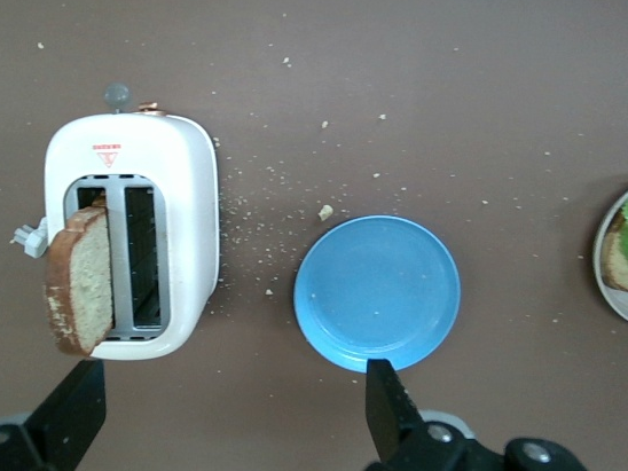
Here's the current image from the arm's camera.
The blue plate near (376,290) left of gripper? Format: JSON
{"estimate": false}
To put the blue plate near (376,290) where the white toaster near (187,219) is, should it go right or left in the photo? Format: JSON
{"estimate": "left"}
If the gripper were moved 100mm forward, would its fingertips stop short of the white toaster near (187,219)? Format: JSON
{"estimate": true}
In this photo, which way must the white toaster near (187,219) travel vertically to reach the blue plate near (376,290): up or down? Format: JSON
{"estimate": "down"}
